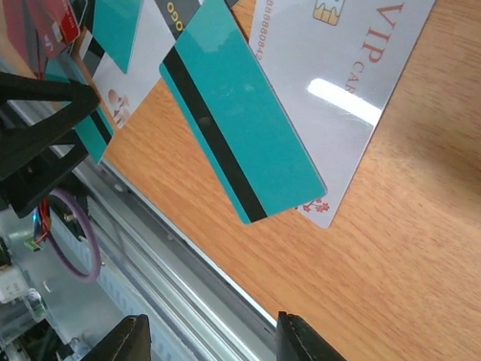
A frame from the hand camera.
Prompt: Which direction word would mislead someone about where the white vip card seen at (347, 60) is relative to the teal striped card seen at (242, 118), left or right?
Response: left

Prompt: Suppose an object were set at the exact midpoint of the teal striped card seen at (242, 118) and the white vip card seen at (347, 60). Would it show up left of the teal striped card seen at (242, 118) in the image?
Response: no

